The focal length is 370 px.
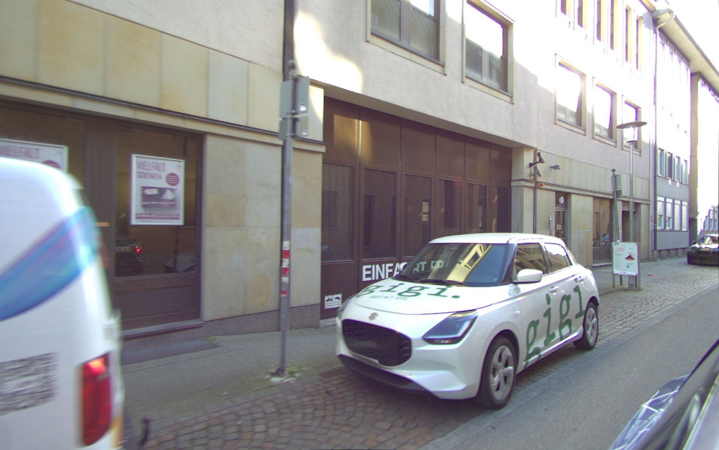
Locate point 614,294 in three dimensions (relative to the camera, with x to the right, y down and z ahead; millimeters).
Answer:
(6237, 1712, 8928)

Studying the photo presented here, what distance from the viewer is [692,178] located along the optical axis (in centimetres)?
2229

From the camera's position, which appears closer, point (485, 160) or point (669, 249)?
point (485, 160)

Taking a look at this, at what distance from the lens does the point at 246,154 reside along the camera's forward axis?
5.62m

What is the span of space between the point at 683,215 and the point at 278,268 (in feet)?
82.8

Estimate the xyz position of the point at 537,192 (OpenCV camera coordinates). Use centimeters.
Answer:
(568, -84, 1151)

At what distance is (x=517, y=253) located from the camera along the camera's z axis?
12.8ft

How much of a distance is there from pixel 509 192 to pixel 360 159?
19.5 ft

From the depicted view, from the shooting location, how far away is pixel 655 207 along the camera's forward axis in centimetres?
1806

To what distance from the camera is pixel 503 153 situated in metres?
11.0

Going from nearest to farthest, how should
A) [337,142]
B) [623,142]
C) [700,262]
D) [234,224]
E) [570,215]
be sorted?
[234,224], [337,142], [570,215], [623,142], [700,262]

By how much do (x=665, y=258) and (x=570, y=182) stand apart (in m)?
9.91

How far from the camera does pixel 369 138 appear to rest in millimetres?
7742

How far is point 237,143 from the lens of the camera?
5548mm

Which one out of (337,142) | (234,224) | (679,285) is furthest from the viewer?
(679,285)

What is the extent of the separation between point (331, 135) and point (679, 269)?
1510 centimetres

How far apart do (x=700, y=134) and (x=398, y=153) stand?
2689 centimetres

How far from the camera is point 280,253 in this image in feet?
19.7

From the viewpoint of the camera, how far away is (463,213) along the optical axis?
9.74m

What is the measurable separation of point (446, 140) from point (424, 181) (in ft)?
4.45

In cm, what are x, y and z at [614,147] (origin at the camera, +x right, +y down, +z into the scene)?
(1061, -289, 1520)

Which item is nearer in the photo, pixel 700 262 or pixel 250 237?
pixel 250 237
